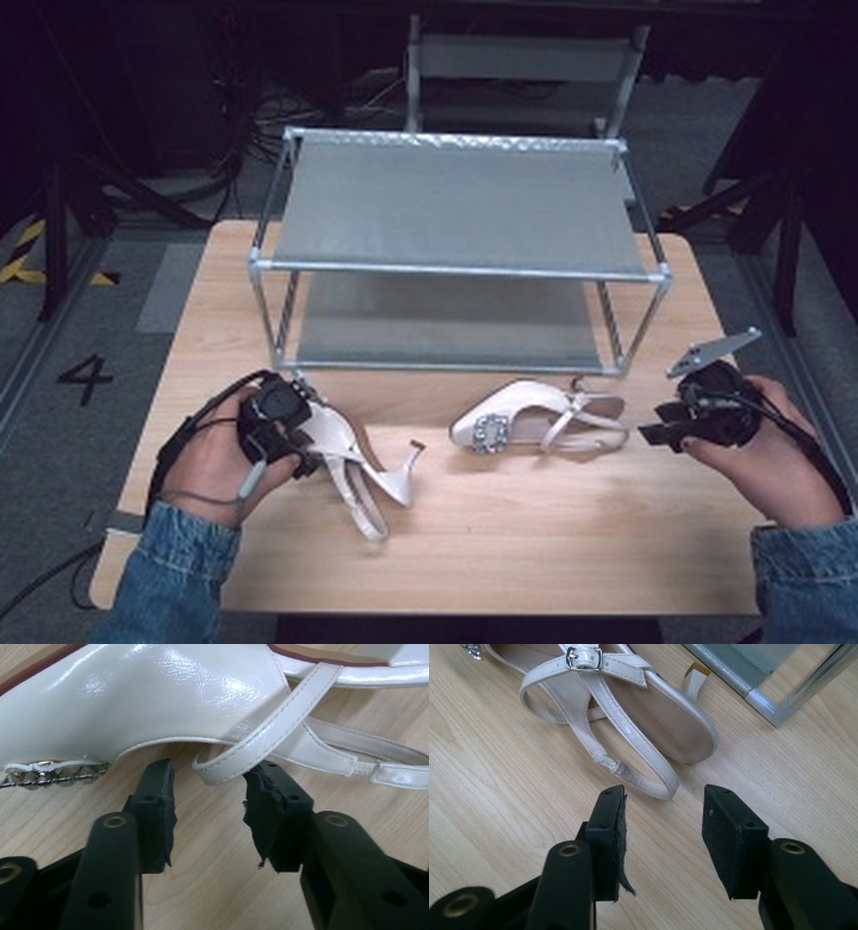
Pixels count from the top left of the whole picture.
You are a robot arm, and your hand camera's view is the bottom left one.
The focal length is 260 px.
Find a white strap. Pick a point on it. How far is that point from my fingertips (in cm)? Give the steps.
Where the fingertips would meet: at (205, 775), depth ≈ 10.8 cm
White strap: at (274, 721), depth ≈ 8.5 cm
Ahead = object depth − fingertip depth = 8.5 − 10.8 = -2.3 cm
Right of the fingertips ≈ 2.2 cm
Down from the fingertips ≈ -1.7 cm
Distance = √(ahead² + right² + down²) = √((-2.3)² + 2.2² + (-1.7)²) = 3.6 cm
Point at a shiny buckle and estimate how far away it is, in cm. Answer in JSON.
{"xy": [51, 773], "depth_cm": 9.6}
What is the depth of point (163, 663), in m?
0.08
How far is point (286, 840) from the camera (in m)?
0.08
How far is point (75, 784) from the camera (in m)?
0.15
